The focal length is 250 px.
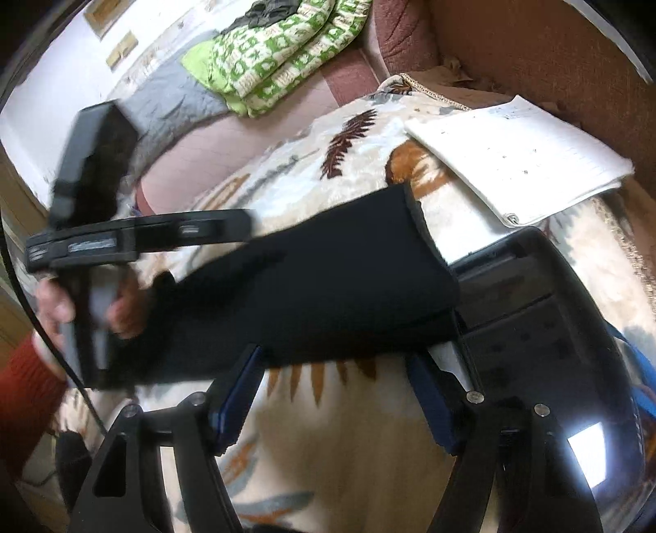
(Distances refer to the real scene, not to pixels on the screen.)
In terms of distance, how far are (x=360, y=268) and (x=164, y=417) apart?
0.388 ft

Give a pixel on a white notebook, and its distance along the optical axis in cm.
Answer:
(517, 159), 14.6 cm

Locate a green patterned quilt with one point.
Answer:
[283,49]

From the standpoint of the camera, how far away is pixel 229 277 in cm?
20.2

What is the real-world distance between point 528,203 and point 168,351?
32.2cm

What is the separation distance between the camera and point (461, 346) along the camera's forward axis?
0.349 feet

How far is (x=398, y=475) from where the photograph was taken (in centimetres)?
8.7

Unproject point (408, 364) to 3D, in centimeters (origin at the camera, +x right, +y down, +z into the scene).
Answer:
(3.5, 3.9, 11.2)

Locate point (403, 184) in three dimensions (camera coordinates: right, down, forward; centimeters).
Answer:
(4.6, -6.5, 15.6)

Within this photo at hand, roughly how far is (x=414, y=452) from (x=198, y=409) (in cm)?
9.1

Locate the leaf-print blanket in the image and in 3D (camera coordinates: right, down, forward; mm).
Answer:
(352,442), at (9, 79, 106)

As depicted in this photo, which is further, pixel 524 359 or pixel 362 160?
pixel 362 160

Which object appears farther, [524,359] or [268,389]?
[268,389]

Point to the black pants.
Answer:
[328,282]

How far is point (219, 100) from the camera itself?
42.4 centimetres

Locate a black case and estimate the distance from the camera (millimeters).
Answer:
[545, 327], 86 millimeters

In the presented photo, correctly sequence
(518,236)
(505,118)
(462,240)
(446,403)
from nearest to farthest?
(446,403)
(518,236)
(462,240)
(505,118)

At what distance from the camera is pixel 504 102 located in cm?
20.6

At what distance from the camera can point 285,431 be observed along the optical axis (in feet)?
0.406

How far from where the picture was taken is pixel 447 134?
0.661ft

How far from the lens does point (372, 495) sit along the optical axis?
0.279 feet

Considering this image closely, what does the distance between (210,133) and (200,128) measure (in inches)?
1.52
